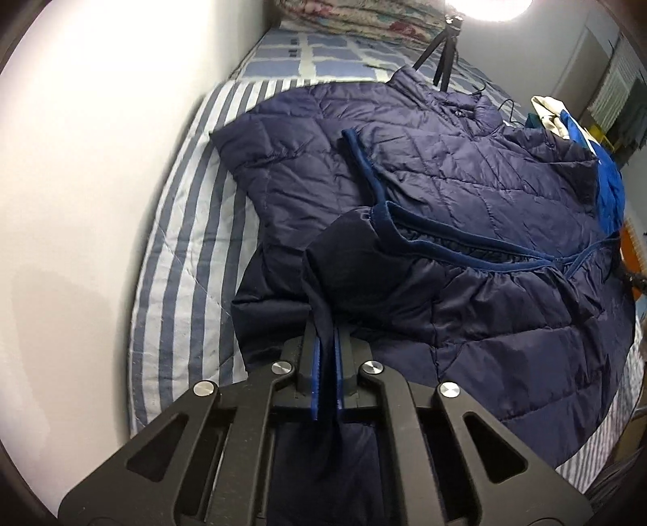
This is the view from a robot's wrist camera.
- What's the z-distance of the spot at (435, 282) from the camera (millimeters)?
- 130 mm
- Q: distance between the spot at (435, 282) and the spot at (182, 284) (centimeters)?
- 15.9 cm
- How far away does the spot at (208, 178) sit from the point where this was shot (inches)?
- 7.8 in
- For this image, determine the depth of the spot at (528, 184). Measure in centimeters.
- 22.9 cm
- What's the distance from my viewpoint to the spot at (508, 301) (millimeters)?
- 138 mm
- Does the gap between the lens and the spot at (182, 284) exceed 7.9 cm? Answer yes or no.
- yes
